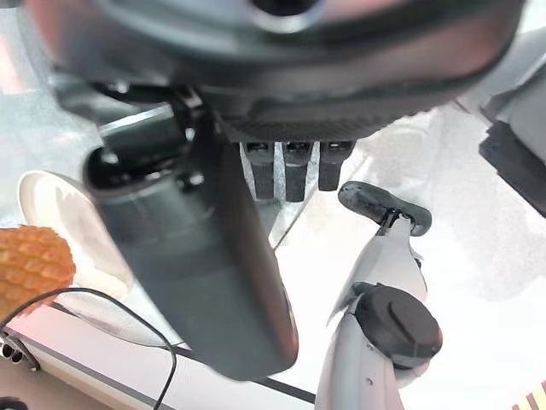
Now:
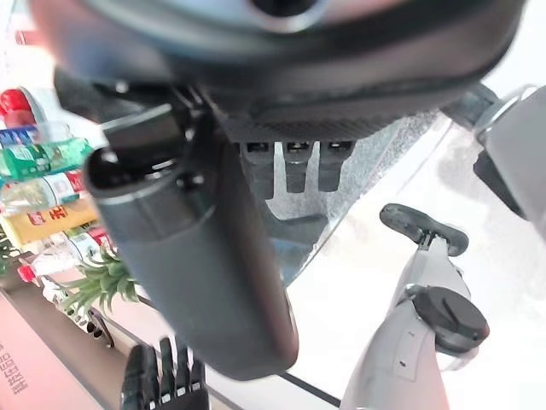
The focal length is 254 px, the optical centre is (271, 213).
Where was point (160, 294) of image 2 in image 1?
on the gripper
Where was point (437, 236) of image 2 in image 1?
[400, 215]
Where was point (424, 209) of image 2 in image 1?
[387, 186]
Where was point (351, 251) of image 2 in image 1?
[310, 236]
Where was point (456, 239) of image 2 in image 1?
[421, 217]
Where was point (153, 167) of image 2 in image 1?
on the gripper
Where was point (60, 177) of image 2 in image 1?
out of view
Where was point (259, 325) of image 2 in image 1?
on the gripper
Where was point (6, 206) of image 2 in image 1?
out of view
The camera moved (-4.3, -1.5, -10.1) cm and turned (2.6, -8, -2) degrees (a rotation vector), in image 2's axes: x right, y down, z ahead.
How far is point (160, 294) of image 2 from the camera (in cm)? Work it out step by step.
In image 1: it moves with the camera, so can't triangulate
Estimated depth ≈ 6.5 cm
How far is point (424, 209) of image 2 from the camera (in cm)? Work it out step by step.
In image 1: (387, 186)
Lens distortion: small
Without the rotation = (387, 186) rotated by (-2.6, 8, 2) degrees = (433, 201)
Parallax in x = 433 − 424 = 9 px, too small to triangulate
Estimated depth ≈ 60.8 cm
